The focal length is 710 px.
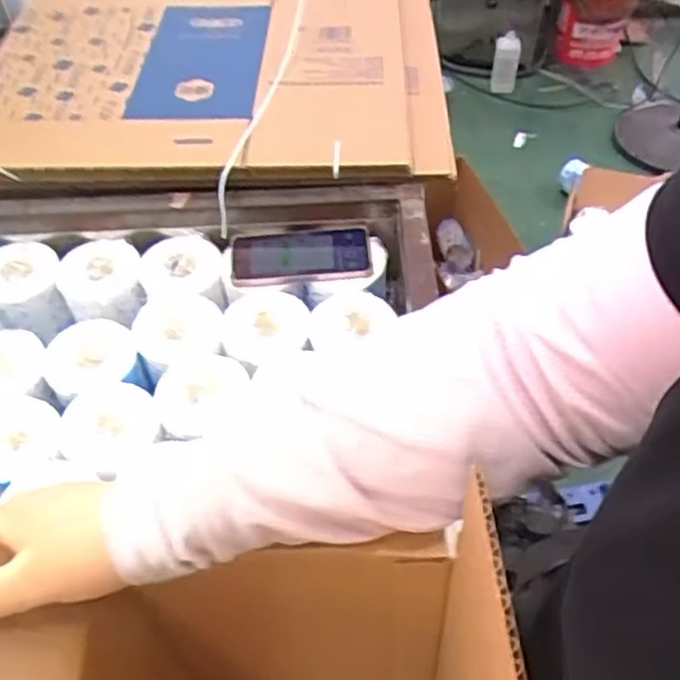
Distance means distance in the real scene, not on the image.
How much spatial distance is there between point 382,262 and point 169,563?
1.867ft

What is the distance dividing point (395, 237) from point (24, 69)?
22.72 inches

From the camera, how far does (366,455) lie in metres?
0.336

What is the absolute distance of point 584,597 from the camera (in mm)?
238

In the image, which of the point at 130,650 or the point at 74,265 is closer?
the point at 130,650

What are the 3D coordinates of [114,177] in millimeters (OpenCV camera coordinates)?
(-275, -197, 863)

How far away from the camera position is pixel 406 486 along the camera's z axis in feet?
1.133

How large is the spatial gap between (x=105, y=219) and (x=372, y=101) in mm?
399

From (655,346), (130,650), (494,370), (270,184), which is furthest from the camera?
(270,184)

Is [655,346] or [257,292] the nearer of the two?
[655,346]

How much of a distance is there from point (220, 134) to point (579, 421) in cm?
68.7

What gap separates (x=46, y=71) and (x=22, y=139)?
14.1 centimetres

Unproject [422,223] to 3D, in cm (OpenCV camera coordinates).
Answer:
(9.5, -13.4, 81.8)

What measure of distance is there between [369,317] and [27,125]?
0.514 meters

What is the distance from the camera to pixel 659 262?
264 millimetres

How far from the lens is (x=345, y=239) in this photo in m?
0.895

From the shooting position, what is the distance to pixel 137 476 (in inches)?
27.15

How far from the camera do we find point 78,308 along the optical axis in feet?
2.783

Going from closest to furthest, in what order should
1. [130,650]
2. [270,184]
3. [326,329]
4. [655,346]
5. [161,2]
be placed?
[655,346], [130,650], [326,329], [270,184], [161,2]

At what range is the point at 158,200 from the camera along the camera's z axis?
870mm

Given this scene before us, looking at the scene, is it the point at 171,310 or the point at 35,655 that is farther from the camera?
the point at 171,310

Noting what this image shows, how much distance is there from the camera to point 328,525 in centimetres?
34.9

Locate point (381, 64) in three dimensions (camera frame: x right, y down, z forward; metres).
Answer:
(0.059, -0.393, 1.013)
